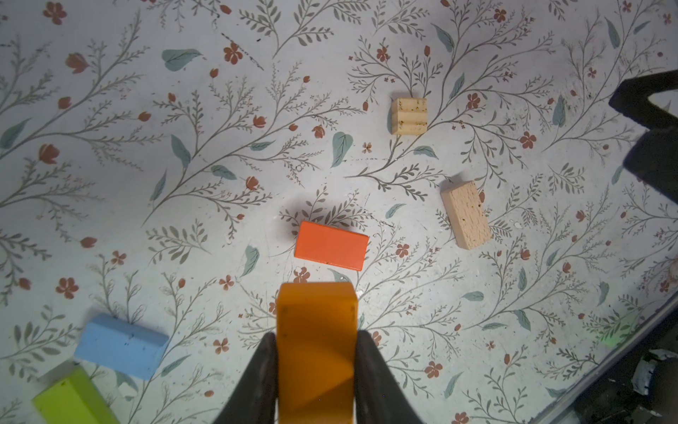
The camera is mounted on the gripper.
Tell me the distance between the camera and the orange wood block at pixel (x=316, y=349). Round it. Approximately 8 cm
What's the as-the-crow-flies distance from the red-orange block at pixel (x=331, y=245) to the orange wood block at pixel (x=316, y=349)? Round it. Approximately 12 cm
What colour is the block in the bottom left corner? Lime green
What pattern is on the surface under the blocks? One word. Floral
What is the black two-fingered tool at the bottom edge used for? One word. Gripping
